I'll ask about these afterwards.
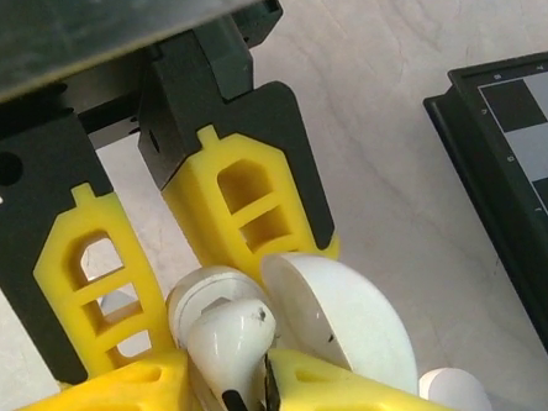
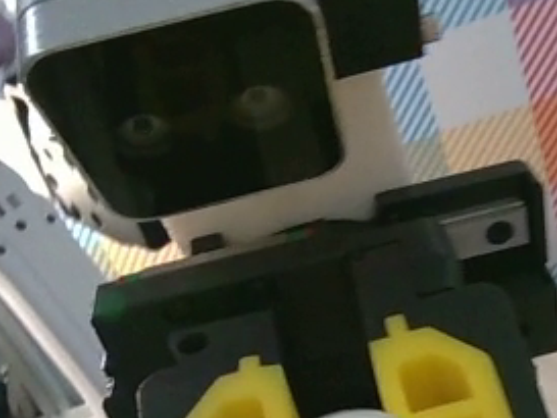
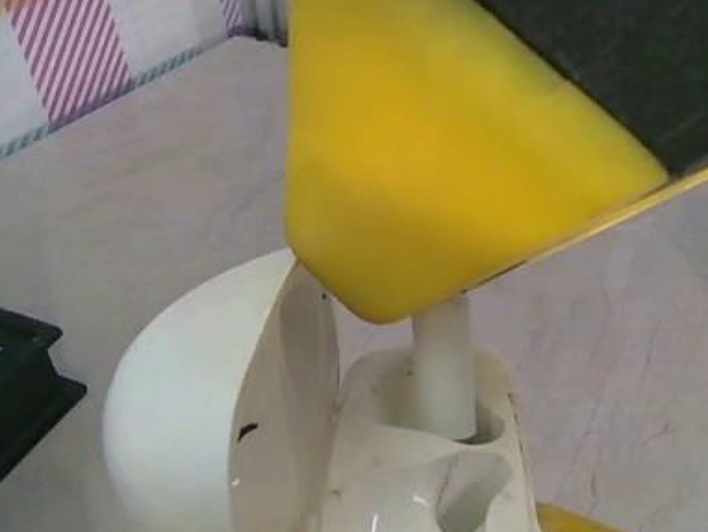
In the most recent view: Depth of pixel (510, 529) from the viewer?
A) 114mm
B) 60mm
B
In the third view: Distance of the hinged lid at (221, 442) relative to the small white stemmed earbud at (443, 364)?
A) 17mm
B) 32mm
B
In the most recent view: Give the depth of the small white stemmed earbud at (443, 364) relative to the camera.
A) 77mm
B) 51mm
A
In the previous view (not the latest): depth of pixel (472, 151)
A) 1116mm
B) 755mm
B
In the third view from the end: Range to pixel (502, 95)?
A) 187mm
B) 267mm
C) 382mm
C
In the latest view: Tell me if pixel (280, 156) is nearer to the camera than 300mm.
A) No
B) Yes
A
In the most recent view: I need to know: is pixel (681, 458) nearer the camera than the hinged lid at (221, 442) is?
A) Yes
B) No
B
